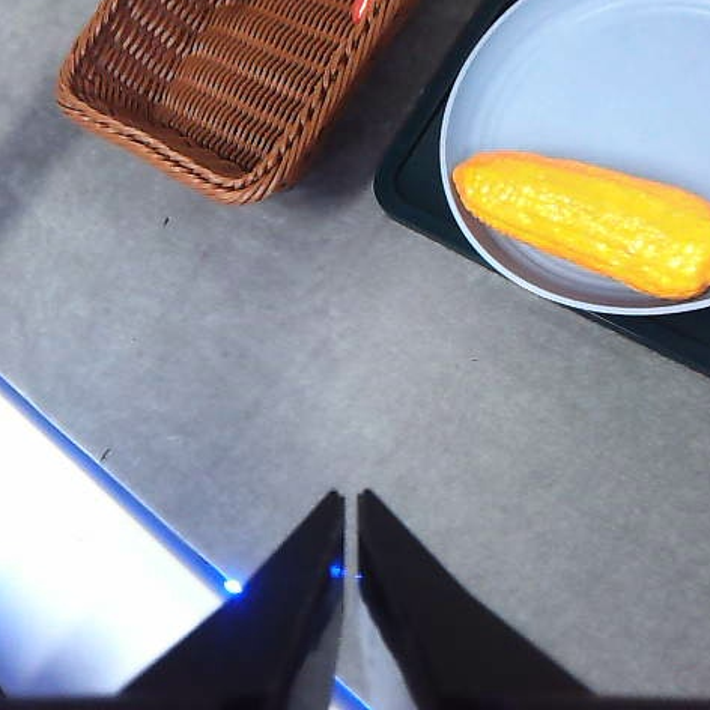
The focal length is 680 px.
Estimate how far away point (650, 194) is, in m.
0.306
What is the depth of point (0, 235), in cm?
51.4
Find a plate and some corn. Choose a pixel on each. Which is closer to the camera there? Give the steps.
Plate: at (533, 80), depth ≈ 38.2 cm
Corn: at (594, 223), depth ≈ 31.2 cm
Depths: 31.2 < 38.2
Closer: corn
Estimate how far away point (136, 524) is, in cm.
40.0
